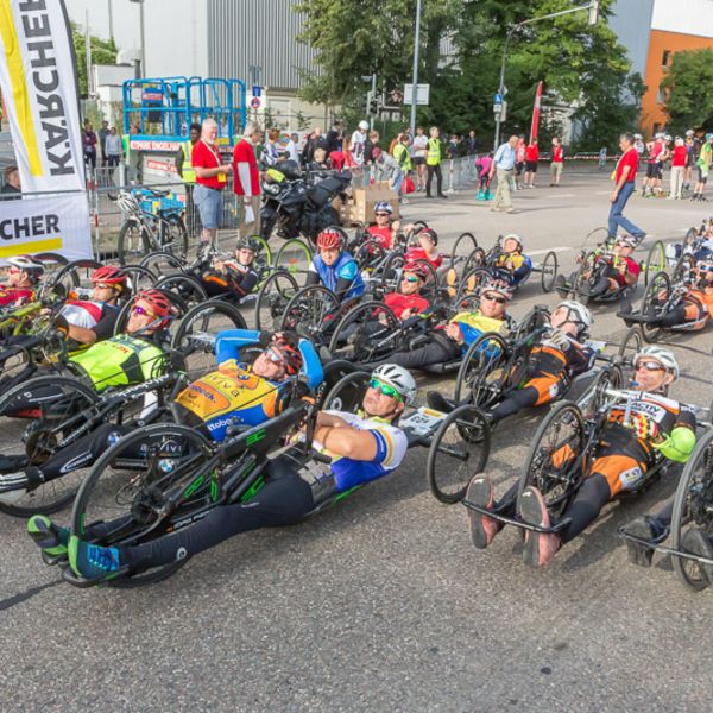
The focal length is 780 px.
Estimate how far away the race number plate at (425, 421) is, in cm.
519.1
